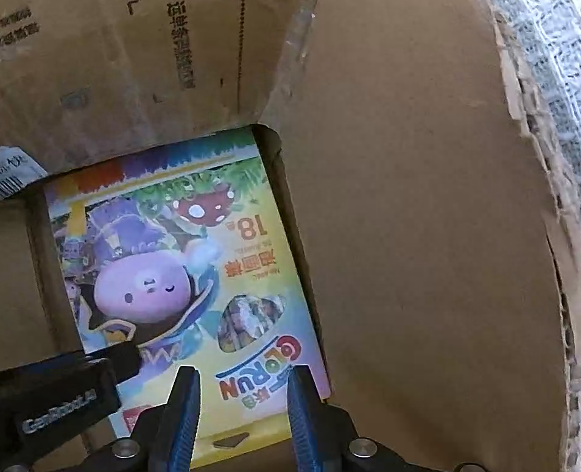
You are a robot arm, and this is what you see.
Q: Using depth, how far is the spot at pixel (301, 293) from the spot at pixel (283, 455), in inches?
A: Roughly 3.9 inches.
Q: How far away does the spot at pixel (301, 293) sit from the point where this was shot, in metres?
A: Looks like 0.202 metres.
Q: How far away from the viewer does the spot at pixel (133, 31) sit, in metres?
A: The spot at pixel (133, 31) sits about 0.097 metres away.
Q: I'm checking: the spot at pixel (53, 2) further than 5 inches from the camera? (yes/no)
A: No.
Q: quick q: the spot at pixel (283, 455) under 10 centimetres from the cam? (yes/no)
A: No.
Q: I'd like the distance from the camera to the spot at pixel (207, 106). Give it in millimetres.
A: About 159 millimetres.
